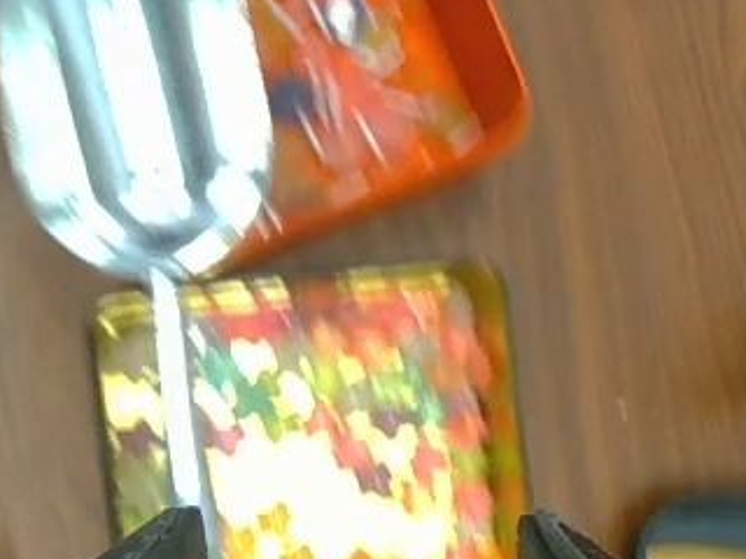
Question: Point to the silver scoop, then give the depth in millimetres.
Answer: (x=120, y=66), 221 millimeters

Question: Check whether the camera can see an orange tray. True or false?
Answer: true

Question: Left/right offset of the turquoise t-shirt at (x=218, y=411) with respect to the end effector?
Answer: The camera can't see the turquoise t-shirt from here.

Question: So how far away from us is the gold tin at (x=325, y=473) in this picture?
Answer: It's about 410 millimeters away.

